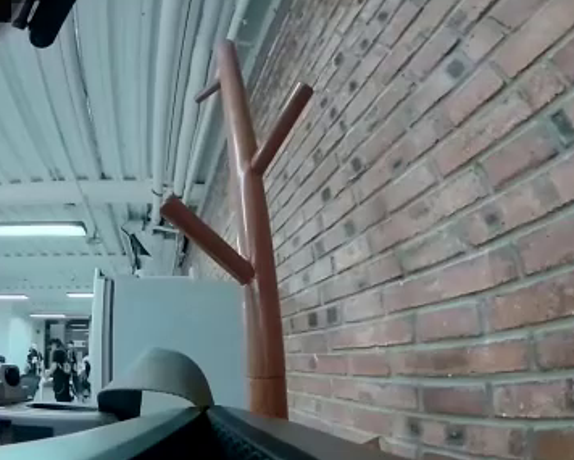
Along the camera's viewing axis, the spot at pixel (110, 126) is 1582 millimetres out.
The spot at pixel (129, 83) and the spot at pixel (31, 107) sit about 782 millimetres from each other.
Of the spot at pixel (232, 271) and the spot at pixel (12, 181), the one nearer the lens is the spot at pixel (232, 271).
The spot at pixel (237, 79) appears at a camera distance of 326 millimetres.
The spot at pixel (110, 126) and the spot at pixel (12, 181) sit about 1315 millimetres from each other.
